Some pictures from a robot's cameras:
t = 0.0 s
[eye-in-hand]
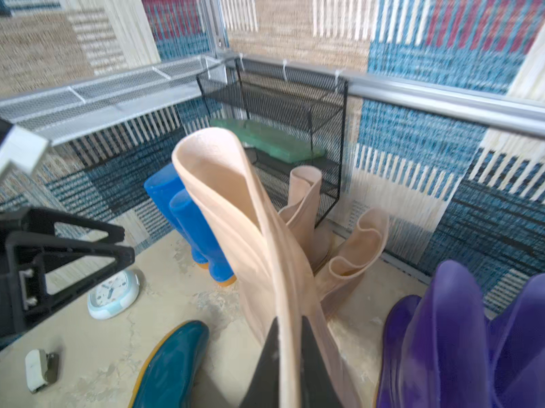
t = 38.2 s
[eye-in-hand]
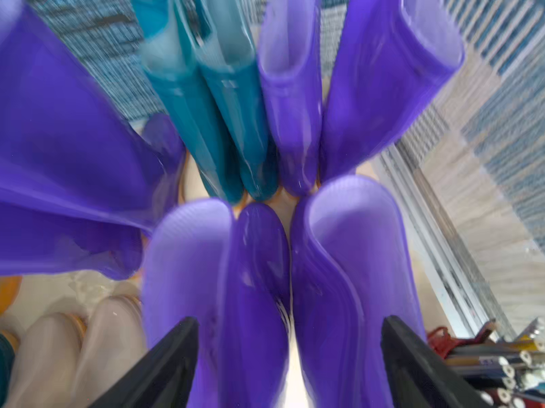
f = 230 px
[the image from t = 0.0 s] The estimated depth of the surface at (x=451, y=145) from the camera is 15.2 inches.
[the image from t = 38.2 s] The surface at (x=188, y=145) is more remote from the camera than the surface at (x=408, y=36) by 3.0 inches.
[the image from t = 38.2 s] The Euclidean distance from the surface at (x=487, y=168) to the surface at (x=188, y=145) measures 15.0 inches.
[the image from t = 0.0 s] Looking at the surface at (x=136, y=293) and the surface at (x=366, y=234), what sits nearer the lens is the surface at (x=366, y=234).
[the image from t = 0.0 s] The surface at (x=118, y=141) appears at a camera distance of 22.8 inches.
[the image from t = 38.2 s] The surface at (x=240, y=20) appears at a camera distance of 6.8 inches.
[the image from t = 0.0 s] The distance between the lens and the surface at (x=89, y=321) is 21.8 inches.
